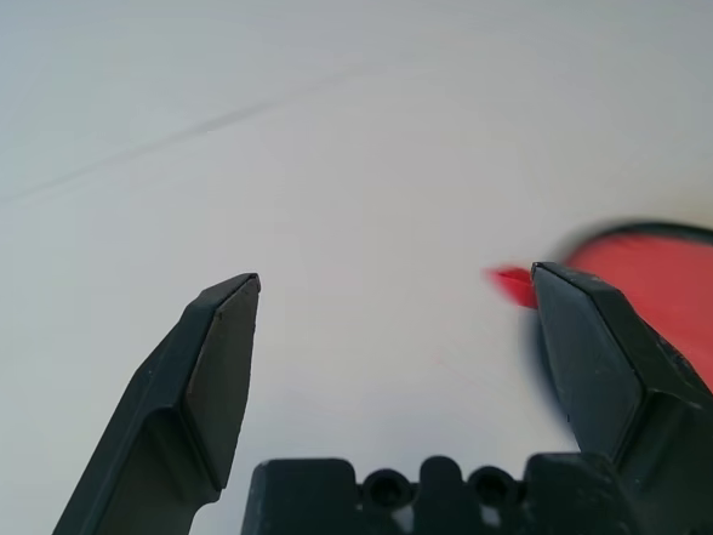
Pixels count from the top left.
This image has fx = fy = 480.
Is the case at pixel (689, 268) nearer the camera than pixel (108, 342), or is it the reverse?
Pixel (108, 342) is closest.
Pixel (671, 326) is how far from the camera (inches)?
Maybe 10.2 in.
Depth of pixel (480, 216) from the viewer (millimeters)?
325 mm or so.
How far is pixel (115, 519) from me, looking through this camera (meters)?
I'd say 0.064 m.
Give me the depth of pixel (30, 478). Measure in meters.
Somewhere near 0.197 m.
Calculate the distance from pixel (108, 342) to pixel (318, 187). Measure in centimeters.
About 16.8 cm.
